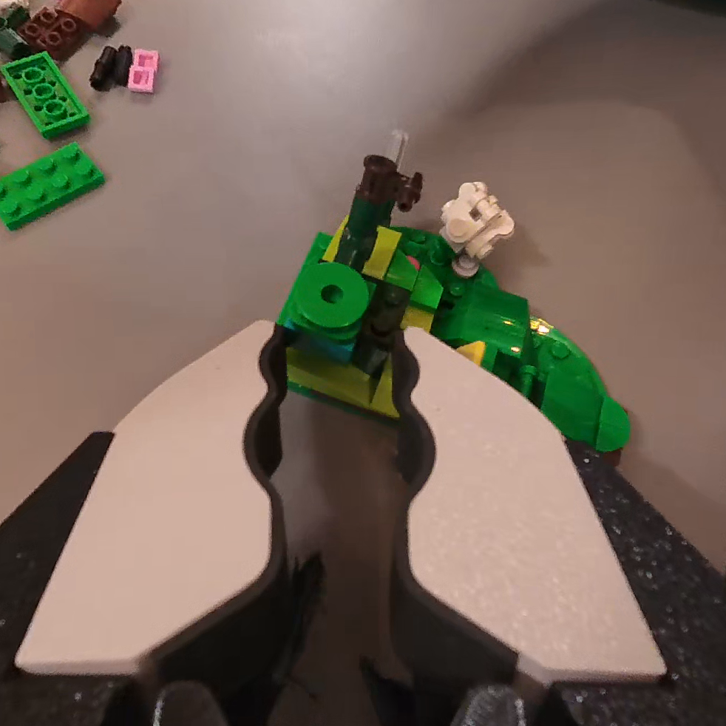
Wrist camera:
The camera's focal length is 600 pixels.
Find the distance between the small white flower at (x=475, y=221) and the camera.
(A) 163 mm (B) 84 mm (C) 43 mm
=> A
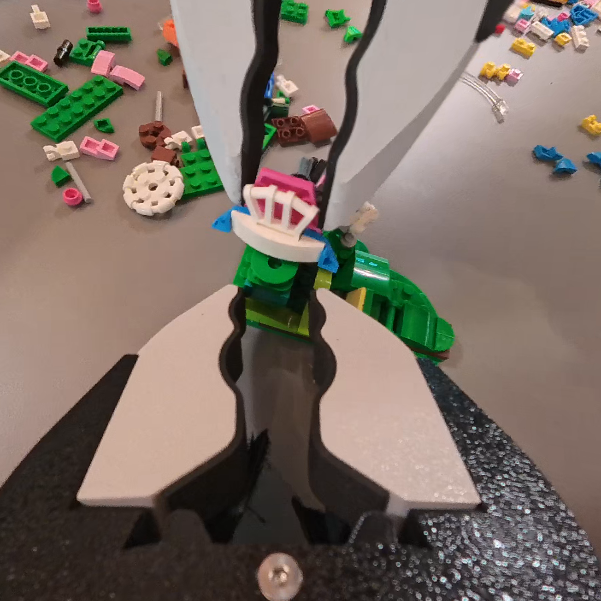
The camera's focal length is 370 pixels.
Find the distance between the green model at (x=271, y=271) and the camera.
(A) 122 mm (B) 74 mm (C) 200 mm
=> A
